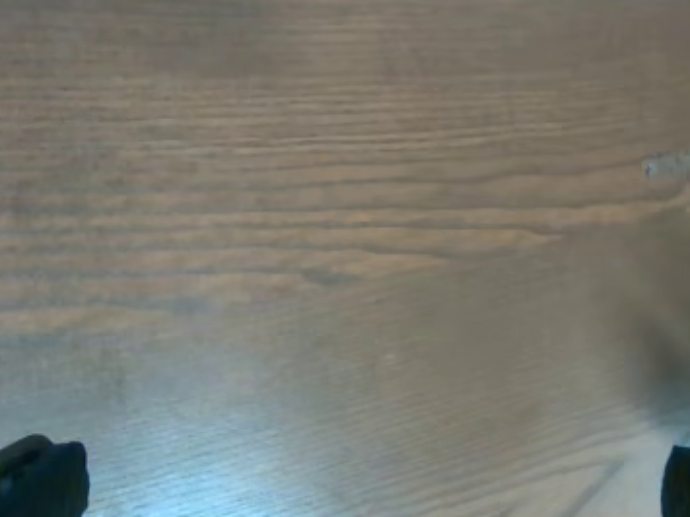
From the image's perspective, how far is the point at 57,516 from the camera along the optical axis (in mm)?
98

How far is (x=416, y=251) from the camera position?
16.70 inches

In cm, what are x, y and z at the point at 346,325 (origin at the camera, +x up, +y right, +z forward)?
(-4.2, 0.2, 40.2)

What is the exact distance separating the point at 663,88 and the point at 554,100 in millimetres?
125

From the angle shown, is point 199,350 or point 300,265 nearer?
point 199,350

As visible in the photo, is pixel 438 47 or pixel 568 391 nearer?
pixel 438 47

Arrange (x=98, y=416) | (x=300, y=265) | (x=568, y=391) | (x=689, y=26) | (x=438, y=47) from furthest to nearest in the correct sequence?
(x=689, y=26) > (x=568, y=391) > (x=438, y=47) > (x=300, y=265) > (x=98, y=416)

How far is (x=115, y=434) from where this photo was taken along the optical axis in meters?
0.347

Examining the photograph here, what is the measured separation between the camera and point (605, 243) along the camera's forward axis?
491 millimetres

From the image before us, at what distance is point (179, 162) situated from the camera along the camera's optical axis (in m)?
0.367

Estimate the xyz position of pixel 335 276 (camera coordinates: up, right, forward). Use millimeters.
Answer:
(-12, -6, 401)

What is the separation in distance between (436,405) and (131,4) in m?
0.310

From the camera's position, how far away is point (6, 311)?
33.0 cm

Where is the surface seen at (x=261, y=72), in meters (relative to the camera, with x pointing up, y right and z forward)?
(0.114, -0.051, 0.388)

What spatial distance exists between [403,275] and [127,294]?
0.172 meters

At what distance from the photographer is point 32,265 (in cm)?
33.6

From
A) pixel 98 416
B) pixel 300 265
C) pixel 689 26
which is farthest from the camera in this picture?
pixel 689 26

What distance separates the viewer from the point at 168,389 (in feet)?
1.177

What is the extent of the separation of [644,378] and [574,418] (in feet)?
0.260

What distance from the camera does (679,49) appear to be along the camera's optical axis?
53.6 cm

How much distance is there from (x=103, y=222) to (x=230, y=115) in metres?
0.095

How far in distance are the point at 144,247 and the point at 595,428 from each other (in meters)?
0.356

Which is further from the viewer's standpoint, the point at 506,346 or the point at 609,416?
the point at 609,416
